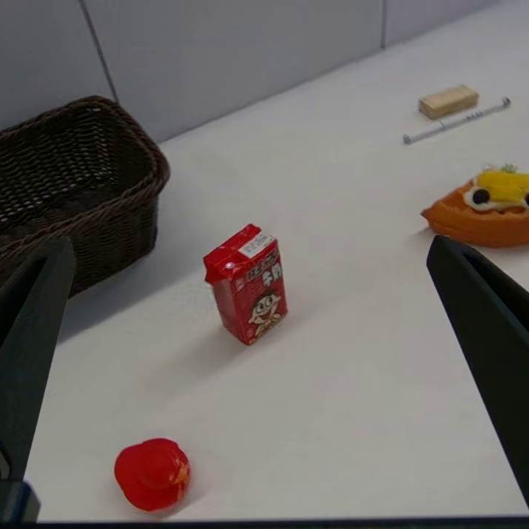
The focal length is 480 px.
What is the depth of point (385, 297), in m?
0.40
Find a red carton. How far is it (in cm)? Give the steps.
Location: (247, 286)
Edge pixels: (214, 298), (282, 271)
Size in the image = sqrt((282 - 214)^2 + (298 - 271)^2) = 73 px
True size ≈ 5.5 cm
Distance from the camera = focal length * true size / size in the image = 480 * 5.5 / 73 = 36.2 cm
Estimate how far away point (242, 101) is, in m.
0.64
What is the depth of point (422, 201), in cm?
46.5
